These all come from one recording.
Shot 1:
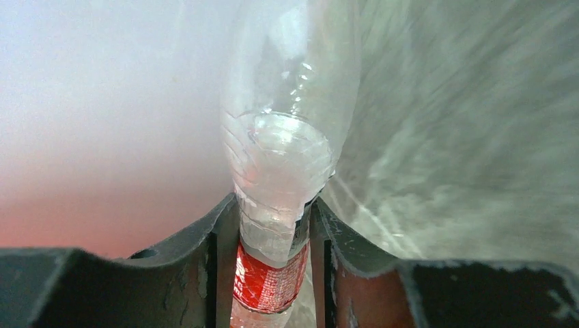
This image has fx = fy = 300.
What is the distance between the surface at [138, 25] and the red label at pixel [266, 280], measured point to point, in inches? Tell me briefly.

Close to 7.2 in.

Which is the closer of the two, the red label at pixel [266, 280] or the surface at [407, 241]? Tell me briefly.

It's the red label at pixel [266, 280].

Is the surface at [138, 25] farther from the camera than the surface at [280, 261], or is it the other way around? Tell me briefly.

The surface at [138, 25] is the more distant one.

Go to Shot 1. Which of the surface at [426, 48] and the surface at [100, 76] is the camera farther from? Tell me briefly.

The surface at [100, 76], I'd say.

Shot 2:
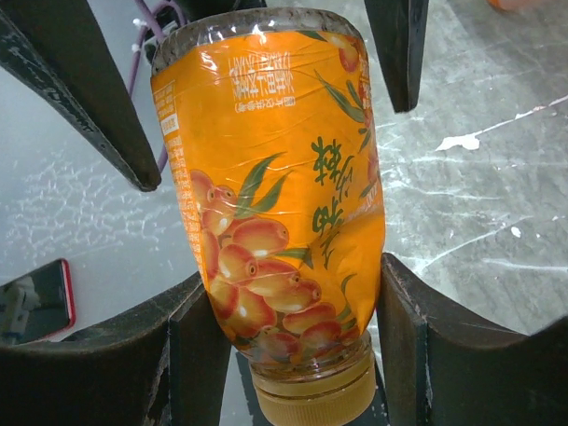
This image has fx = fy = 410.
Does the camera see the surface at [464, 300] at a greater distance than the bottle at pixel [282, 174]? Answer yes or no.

Yes

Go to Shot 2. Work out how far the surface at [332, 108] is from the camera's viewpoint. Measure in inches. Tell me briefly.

Estimated at 3.8 in.

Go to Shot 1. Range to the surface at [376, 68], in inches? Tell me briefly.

I'd estimate 7.6 in.

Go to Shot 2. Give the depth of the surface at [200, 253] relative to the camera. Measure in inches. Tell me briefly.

About 4.3 in.

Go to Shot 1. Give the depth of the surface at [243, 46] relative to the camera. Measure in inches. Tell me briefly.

It's 9.2 in away.

